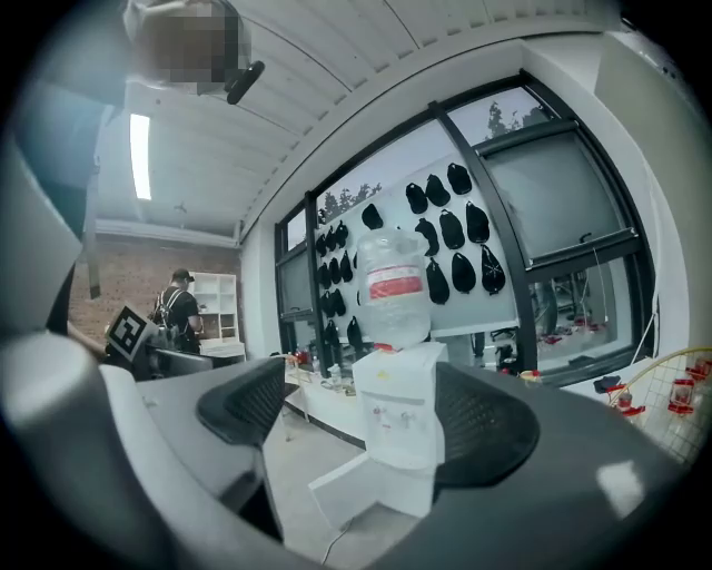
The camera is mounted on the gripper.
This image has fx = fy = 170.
Estimate the distance from the camera to the spot at pixel 466,225. [meters] Answer in a sentence. Measured from the camera, the spot at pixel 466,225 is 0.95m away.
From the camera, how far is the spot at pixel 246,251 (meters)? Answer in a sentence. The camera is separated from the spot at pixel 246,251 by 2.73m.
closer one? the spot at pixel 368,331 / the spot at pixel 354,151
Answer in a sentence. For the spot at pixel 368,331 versus the spot at pixel 354,151, closer to the camera is the spot at pixel 368,331.
Hey, which is nearer the camera, the spot at pixel 309,419 or the spot at pixel 284,239? Answer in a sentence. When the spot at pixel 309,419 and the spot at pixel 284,239 are compared by distance to the camera, the closer is the spot at pixel 309,419.
